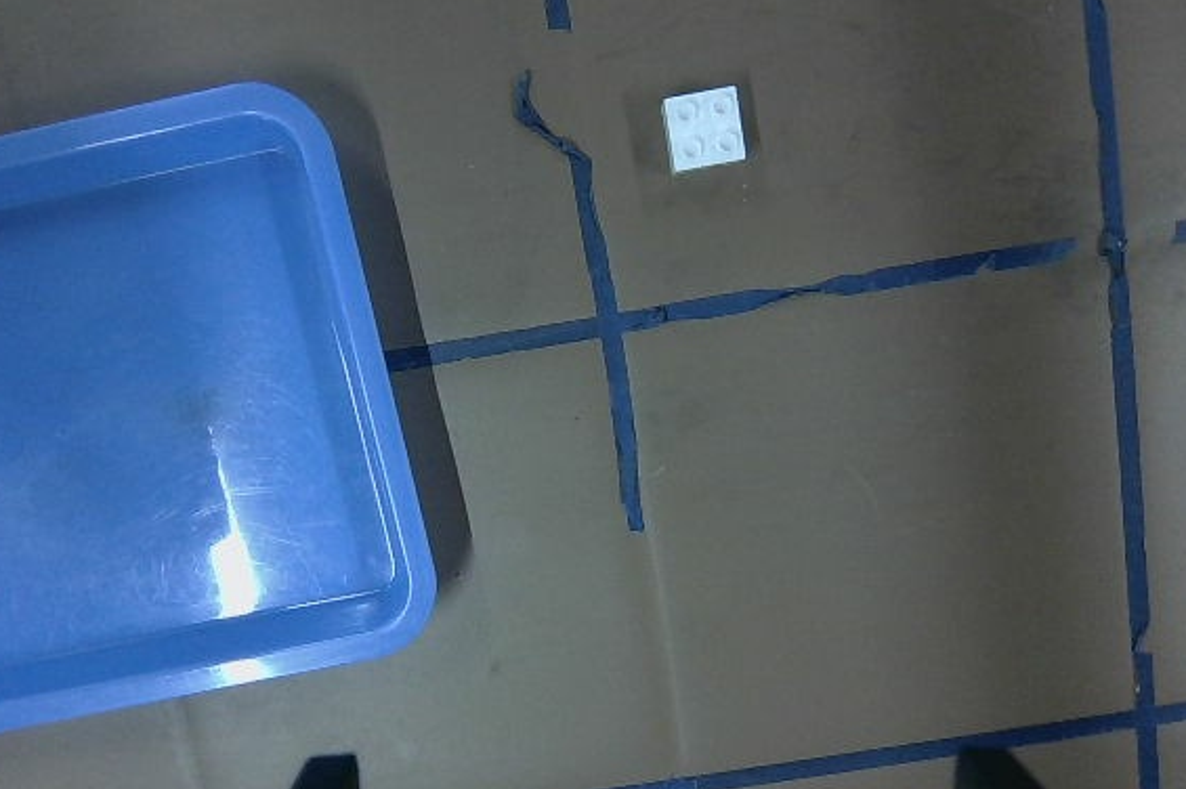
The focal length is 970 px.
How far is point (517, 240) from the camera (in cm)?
45.5
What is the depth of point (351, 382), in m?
0.462
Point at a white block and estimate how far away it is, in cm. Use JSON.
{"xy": [704, 124], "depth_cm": 42.6}
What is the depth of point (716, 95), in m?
0.424
